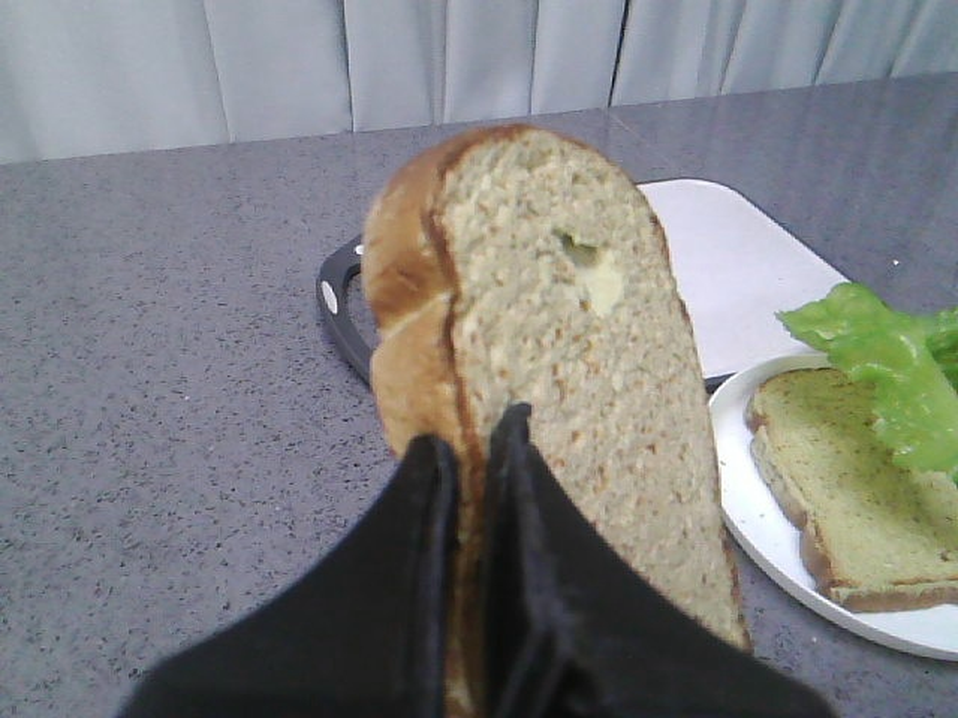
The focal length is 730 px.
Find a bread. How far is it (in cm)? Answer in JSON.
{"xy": [876, 522], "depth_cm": 33.2}
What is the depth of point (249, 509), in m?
0.355
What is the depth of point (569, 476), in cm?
13.9
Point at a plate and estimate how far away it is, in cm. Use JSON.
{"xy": [925, 631], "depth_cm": 30.7}
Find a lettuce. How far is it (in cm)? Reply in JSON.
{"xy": [892, 350], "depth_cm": 33.2}
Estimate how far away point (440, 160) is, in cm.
13.2
